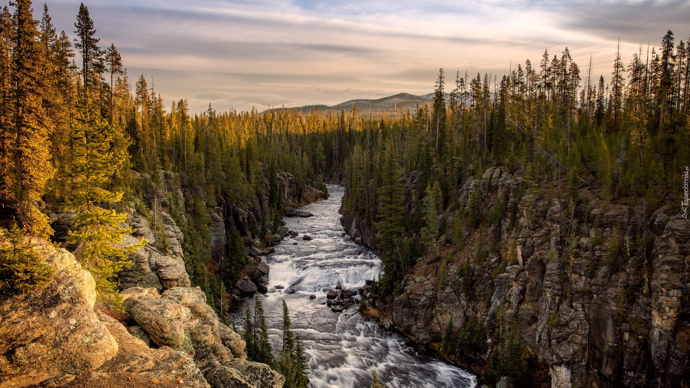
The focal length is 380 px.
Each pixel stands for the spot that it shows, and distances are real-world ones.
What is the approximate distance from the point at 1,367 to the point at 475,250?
39.0 meters

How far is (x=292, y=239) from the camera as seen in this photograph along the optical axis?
7412 cm

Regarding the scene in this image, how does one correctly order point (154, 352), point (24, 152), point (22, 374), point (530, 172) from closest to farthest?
1. point (22, 374)
2. point (154, 352)
3. point (24, 152)
4. point (530, 172)

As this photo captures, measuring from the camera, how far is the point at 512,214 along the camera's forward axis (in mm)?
38500

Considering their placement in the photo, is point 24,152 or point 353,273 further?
point 353,273

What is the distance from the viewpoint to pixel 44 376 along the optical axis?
1241 cm

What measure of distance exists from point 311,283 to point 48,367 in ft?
136

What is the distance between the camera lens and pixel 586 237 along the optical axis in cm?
3048

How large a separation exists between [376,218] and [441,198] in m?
18.1

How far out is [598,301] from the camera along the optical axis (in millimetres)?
27594

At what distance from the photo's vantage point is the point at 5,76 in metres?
23.8

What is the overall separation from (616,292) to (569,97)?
4767 cm

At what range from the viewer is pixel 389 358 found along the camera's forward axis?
35.8 m

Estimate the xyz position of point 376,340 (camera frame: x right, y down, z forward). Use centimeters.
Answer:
(329, 1511, 3909)

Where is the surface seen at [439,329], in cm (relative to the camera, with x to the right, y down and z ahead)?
(957, 1378, 3850)

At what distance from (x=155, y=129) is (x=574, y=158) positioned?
66.6 metres

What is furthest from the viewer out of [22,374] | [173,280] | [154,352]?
[173,280]

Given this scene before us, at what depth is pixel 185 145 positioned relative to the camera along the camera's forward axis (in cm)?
7019

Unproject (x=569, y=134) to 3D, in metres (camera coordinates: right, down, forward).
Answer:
(28.12, -7.39, 47.38)

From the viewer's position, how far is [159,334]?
17125mm

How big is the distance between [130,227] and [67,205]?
3.53 meters

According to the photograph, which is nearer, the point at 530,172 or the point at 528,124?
the point at 530,172

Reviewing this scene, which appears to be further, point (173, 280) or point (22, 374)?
point (173, 280)
